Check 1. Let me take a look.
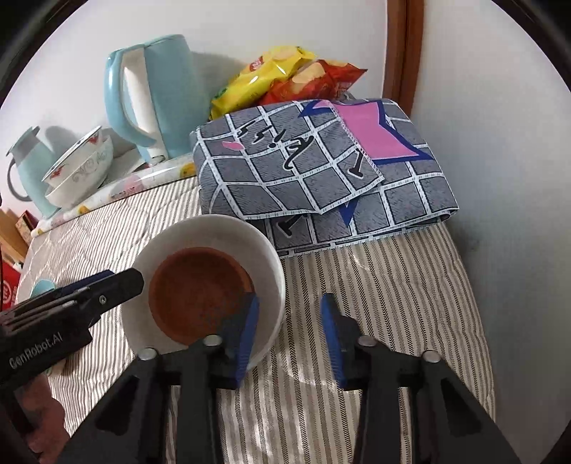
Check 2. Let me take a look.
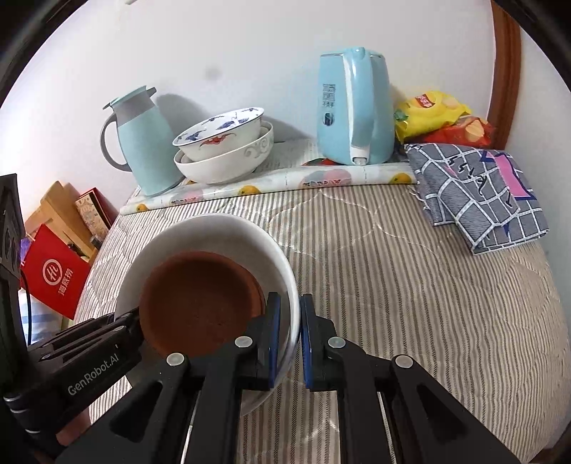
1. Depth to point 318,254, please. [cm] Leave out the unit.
27.0
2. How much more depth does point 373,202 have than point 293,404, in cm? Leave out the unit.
13.9
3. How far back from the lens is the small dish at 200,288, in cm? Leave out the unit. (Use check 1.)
13.3
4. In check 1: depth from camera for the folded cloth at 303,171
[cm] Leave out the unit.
21.2
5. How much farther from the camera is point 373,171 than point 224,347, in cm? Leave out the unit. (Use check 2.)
23.5
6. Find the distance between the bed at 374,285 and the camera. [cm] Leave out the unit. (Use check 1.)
18.0
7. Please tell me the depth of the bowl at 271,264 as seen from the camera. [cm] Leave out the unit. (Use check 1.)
13.8
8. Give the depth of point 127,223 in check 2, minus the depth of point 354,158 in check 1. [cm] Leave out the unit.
17.9
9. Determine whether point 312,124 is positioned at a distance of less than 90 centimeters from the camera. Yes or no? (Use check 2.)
yes
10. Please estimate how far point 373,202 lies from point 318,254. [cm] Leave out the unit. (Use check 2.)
12.3
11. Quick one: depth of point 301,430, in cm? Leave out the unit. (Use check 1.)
12.1
